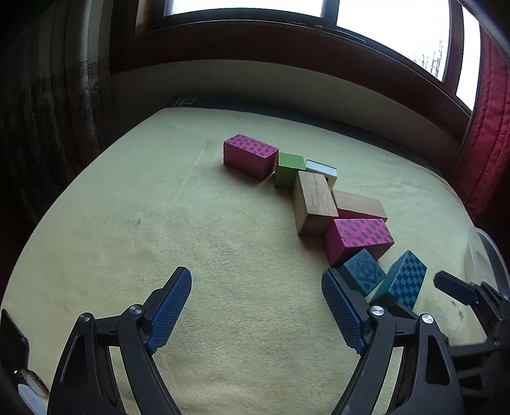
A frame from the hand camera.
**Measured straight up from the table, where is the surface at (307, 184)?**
Approx. 27 millimetres.

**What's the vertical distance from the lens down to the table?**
Approx. 134 millimetres.

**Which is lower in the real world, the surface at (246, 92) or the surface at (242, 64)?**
The surface at (246, 92).

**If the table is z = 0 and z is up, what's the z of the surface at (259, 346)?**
Approx. 0 millimetres.

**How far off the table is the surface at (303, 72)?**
Approx. 99 millimetres.

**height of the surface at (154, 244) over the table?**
Approx. 0 millimetres.

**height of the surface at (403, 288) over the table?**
Approx. 28 millimetres.

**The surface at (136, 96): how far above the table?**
Approx. 15 millimetres.

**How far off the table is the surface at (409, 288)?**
Approx. 28 millimetres.

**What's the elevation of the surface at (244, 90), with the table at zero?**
Approx. 28 millimetres.

